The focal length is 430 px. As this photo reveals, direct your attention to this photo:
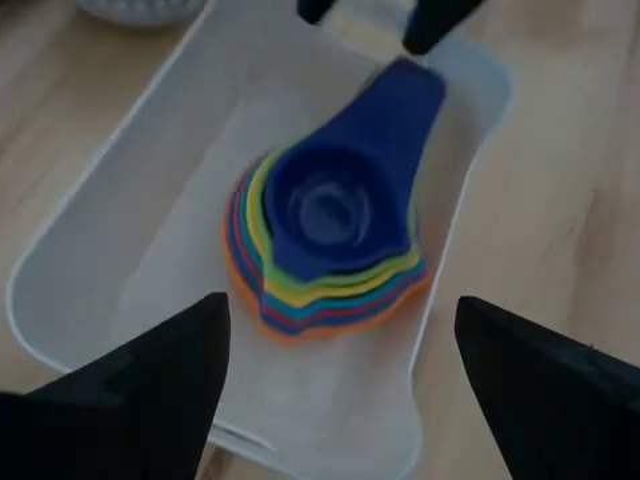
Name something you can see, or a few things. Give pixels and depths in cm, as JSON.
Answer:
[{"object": "measuring cups", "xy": [331, 234], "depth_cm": 16.8}, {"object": "white basket", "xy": [151, 200], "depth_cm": 20.3}]

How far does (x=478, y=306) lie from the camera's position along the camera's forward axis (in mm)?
100

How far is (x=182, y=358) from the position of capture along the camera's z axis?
0.07m

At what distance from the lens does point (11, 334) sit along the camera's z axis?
19.4cm

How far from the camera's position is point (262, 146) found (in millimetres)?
255

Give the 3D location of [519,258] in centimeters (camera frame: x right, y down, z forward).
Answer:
(12.2, 1.1, 26.5)

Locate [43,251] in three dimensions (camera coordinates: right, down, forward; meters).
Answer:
(-0.089, 0.004, 0.137)

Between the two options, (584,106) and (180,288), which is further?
(584,106)

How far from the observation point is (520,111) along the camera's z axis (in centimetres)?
31.0

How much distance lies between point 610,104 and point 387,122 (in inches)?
9.72

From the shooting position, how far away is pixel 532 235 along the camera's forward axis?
27.3 cm

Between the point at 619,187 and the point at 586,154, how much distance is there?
0.105 ft

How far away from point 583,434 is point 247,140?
224mm

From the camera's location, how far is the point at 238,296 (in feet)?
0.72

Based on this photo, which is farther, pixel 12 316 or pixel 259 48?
pixel 259 48

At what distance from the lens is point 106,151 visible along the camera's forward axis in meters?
0.15

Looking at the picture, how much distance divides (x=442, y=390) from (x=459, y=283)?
61mm
